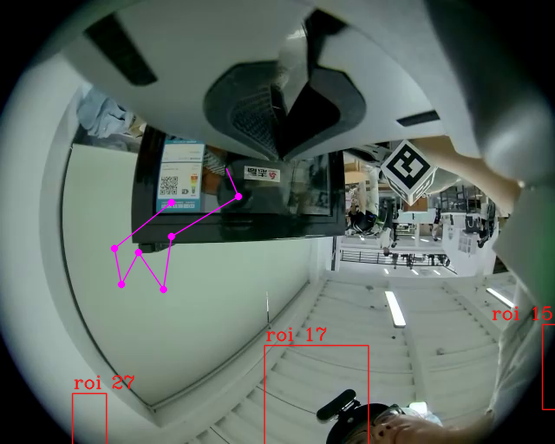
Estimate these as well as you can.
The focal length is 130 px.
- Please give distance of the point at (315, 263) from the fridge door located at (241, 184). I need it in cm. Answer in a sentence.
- They're about 320.9 centimeters apart.
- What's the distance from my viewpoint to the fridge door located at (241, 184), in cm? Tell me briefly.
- 18.7 centimeters, roughly.
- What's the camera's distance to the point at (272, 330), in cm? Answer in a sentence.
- The point at (272, 330) sits about 159.9 centimeters away.
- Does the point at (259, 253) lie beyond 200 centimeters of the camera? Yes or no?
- No.
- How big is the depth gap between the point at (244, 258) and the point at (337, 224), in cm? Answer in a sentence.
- The point at (244, 258) is farther by 105.4 centimeters.
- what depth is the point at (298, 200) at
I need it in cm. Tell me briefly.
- About 22.1 centimeters from the camera.
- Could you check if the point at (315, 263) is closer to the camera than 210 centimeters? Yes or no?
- No.
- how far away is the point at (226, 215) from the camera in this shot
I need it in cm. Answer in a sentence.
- The depth is 18.0 centimeters.
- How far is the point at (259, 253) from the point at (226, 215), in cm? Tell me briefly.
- Somewhere around 138.2 centimeters.
